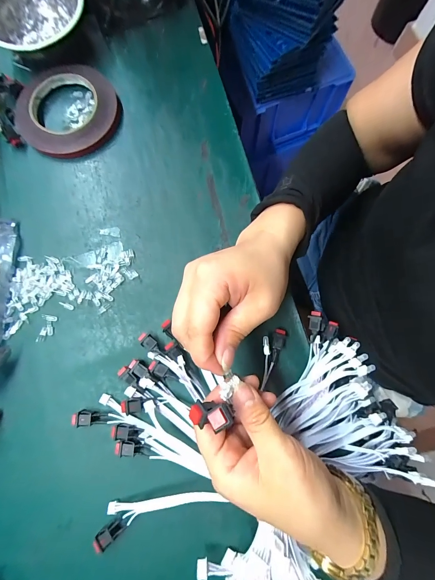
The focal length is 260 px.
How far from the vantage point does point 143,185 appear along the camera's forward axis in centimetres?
31.3

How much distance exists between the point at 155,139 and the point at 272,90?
52.5 centimetres

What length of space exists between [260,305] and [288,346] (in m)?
0.115

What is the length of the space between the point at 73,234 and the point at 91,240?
2.2cm

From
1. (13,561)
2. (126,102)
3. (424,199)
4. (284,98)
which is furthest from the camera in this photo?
(284,98)

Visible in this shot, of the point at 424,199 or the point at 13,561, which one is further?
the point at 13,561

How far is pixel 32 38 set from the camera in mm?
343

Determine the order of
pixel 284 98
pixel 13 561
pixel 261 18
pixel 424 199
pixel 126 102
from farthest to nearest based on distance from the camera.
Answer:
pixel 284 98
pixel 261 18
pixel 126 102
pixel 13 561
pixel 424 199

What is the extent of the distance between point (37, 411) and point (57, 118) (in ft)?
1.132

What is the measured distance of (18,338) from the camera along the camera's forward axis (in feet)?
0.904

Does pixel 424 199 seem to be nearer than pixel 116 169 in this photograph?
Yes

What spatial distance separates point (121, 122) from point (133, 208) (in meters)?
0.117

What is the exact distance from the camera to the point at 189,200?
11.95 inches

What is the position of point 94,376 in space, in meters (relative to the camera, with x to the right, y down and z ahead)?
(-0.126, 0.089, 0.269)

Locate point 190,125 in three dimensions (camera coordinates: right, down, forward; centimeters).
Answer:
(-3.4, -20.3, 32.4)

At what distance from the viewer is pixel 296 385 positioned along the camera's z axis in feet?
0.849

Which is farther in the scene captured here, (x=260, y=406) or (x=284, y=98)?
(x=284, y=98)

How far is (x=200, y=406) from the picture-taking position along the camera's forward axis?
0.579 feet

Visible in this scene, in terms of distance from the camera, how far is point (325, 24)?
0.549 m

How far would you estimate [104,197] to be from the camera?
1.012 feet

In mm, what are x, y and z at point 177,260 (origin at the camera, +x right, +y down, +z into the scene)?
(-45, -33, 291)

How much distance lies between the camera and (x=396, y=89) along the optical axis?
22.7 centimetres

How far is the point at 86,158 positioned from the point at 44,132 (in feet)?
0.165
